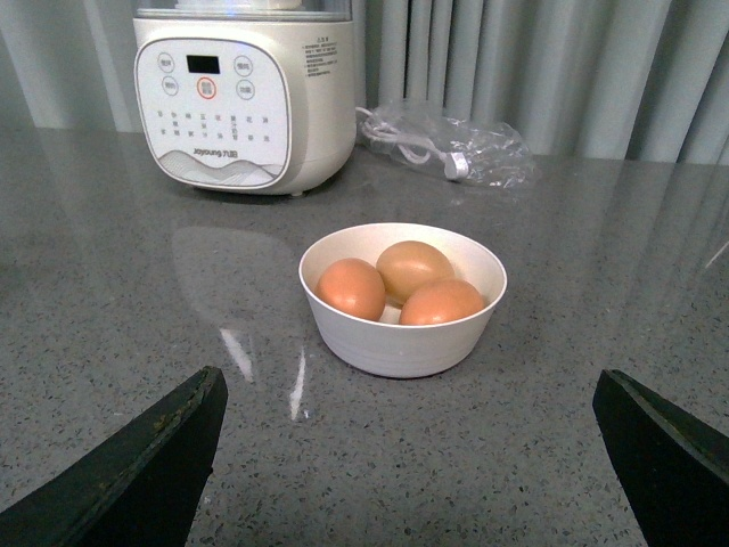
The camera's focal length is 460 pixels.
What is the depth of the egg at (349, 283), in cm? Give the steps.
Actual size ≈ 4.1 cm
Edges: (324, 271), (385, 302)
Apparent size = √((385 − 324)² + (302 − 271)²) = 68 px
Distance = focal length × actual size ÷ apparent size = 460 × 4.1 ÷ 68 = 27.7 cm
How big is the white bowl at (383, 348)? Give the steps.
Actual size ≈ 10.4 cm
Edges: (309, 300), (498, 300)
Apparent size = 498 − 309 = 189 px
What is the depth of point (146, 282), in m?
0.334
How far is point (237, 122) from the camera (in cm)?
40.6
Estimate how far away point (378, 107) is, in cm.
63.9
